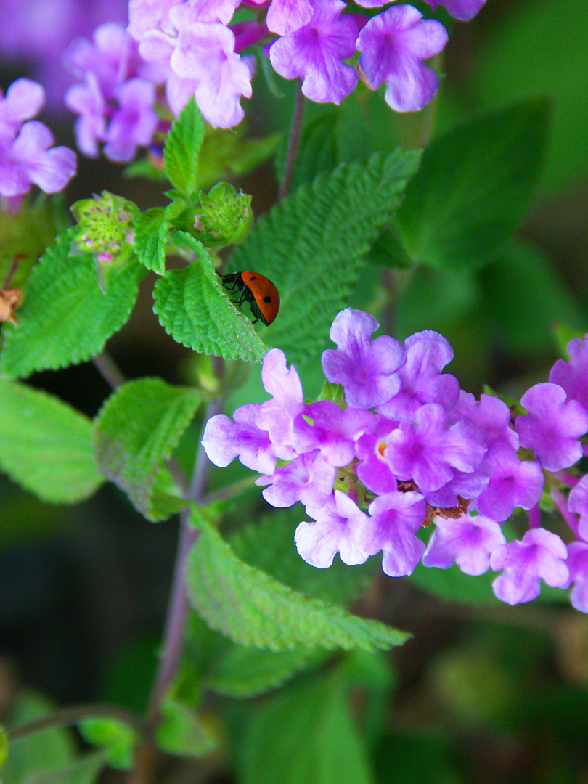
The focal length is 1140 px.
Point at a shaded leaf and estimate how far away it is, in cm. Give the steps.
Pixel: (268, 605)
Edges: (187, 568), (401, 644)
Apparent size = √((401 − 187)² + (644 − 568)²) = 227 px
Actual size ≈ 2.8 cm
Distance = focal length × actual size / apparent size = 1140 × 2.8 / 227 = 14.1 cm
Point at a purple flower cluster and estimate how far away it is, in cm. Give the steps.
Pixel: (111, 92)
Edges: (104, 25), (120, 162)
Apparent size = √((120 − 104)² + (162 − 25)²) = 138 px
Actual size ≈ 1.9 cm
Distance = focal length × actual size / apparent size = 1140 × 1.9 / 138 = 15.7 cm
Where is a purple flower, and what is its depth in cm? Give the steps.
Pixel: (401, 56)
Edges: (395, 6), (407, 110)
Apparent size = √((407 − 395)² + (110 − 6)²) = 105 px
Actual size ≈ 1.2 cm
Distance = focal length × actual size / apparent size = 1140 × 1.2 / 105 = 13.0 cm
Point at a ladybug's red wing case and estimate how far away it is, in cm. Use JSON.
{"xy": [255, 294], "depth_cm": 13.4}
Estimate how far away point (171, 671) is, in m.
0.18
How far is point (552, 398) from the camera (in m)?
0.13
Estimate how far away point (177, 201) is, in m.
0.13
